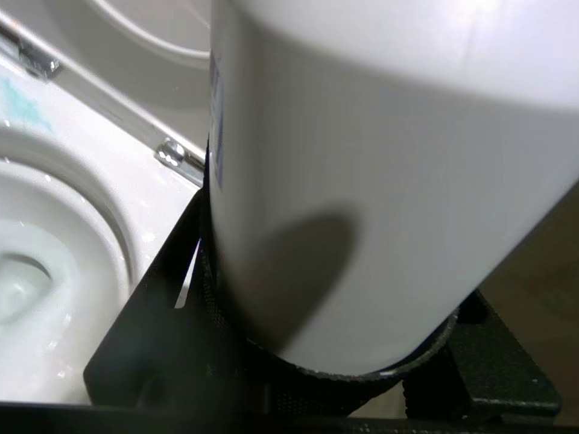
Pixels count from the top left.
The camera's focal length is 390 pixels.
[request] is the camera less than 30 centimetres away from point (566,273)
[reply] nope
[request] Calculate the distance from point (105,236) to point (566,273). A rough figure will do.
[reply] around 76 centimetres
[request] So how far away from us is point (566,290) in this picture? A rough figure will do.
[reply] around 75 centimetres
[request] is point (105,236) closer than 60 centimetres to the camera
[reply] yep
